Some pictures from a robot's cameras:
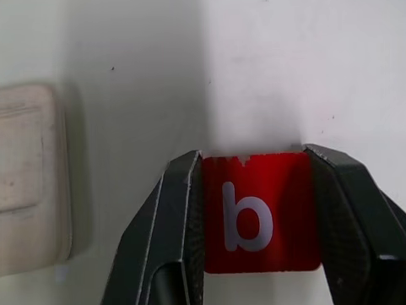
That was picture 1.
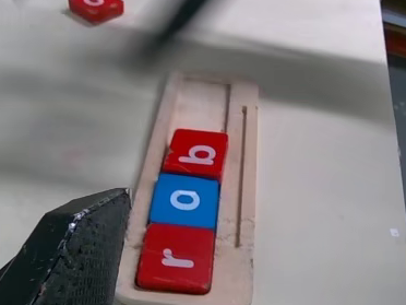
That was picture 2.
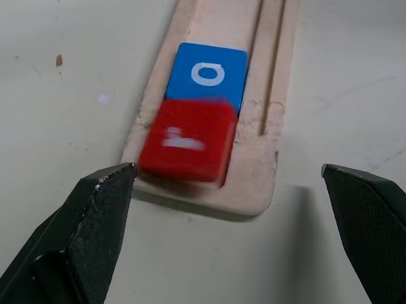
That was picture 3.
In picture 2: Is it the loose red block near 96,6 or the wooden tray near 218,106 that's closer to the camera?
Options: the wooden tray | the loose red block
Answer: the wooden tray
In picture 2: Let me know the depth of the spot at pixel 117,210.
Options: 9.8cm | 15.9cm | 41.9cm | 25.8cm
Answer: 9.8cm
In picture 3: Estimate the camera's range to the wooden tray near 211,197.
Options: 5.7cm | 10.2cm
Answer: 10.2cm
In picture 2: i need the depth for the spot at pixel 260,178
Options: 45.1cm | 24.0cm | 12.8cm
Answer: 24.0cm
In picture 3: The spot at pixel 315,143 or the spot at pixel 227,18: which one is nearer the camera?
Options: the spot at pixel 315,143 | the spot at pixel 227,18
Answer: the spot at pixel 315,143
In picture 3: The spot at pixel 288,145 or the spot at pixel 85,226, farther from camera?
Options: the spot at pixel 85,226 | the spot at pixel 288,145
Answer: the spot at pixel 288,145
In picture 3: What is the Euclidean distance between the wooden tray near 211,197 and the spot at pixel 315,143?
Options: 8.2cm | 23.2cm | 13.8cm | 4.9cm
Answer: 4.9cm
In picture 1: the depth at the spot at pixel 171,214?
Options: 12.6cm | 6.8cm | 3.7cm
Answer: 6.8cm
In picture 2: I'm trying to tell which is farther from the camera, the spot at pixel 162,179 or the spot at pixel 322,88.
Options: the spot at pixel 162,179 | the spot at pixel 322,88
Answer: the spot at pixel 322,88
